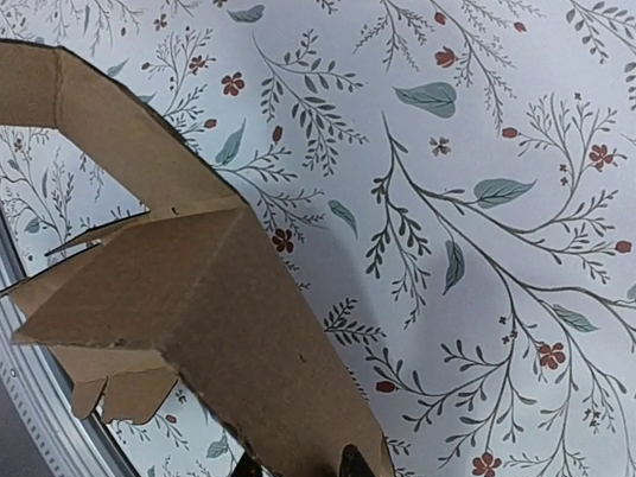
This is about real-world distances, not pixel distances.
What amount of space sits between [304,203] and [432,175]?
7.3 centimetres

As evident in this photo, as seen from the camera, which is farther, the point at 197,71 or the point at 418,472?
the point at 197,71

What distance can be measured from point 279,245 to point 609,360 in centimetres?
19.9

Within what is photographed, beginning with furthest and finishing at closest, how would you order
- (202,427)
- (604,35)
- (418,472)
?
1. (202,427)
2. (418,472)
3. (604,35)

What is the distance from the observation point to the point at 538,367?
0.187m

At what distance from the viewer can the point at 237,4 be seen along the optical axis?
0.237m

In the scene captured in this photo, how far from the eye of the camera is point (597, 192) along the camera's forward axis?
0.173 m

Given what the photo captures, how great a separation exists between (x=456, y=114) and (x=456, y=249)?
0.070 m

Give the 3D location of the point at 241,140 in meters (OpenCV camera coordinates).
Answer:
(-0.046, -0.060, 0.240)

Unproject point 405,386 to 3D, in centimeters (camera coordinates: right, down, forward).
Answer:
(4.9, 8.2, 21.2)

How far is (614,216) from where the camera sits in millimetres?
170

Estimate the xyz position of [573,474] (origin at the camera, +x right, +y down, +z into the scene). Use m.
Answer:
(0.153, 0.135, 0.177)

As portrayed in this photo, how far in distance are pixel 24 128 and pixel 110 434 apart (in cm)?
31.6

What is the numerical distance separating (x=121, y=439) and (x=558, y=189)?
0.374 m

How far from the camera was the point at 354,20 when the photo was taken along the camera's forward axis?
212 millimetres

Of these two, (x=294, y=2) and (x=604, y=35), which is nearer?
(x=604, y=35)

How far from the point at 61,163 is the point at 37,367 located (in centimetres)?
21.6

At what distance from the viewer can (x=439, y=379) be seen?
205mm

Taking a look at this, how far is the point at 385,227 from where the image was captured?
0.213m

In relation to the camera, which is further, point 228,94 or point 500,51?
point 228,94

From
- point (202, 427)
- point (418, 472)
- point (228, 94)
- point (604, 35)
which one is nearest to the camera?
point (604, 35)

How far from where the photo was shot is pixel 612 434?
170 mm

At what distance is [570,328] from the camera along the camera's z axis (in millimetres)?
180
